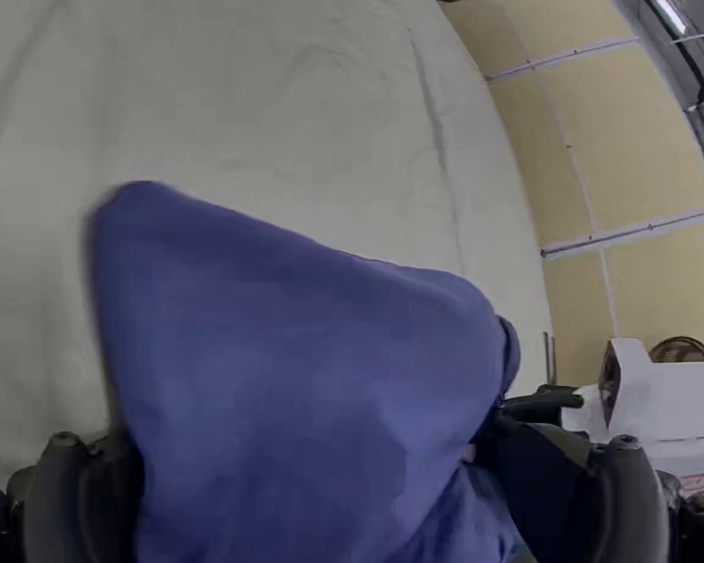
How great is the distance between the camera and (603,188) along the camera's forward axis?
1228 millimetres

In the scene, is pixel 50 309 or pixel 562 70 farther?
pixel 562 70

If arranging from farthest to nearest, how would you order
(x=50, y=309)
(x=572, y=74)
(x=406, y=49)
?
(x=572, y=74) > (x=406, y=49) > (x=50, y=309)

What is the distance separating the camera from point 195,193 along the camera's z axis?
10.3 centimetres

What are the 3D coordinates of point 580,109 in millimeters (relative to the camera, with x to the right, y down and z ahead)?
(1105, -815, 1288)

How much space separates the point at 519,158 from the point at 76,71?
5.650 ft

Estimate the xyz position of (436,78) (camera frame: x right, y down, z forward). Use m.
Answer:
(0.115, -0.275, 0.408)

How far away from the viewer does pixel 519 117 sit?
4.784 feet

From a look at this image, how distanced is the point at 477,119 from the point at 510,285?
34.8 centimetres

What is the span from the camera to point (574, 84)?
1299 mm

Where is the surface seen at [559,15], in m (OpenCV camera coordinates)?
(1.174, -1.475, 1.311)

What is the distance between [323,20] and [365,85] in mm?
56

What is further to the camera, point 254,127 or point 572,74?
point 572,74

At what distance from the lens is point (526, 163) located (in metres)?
1.44

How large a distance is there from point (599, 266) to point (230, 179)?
5.143ft

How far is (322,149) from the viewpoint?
0.17 meters

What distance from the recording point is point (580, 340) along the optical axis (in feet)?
4.13

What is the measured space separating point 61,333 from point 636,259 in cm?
166.9

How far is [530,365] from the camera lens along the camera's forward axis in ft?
1.83

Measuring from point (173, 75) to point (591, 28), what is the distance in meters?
2.17

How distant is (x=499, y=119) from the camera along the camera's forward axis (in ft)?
3.53

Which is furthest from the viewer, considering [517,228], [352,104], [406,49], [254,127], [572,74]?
[572,74]
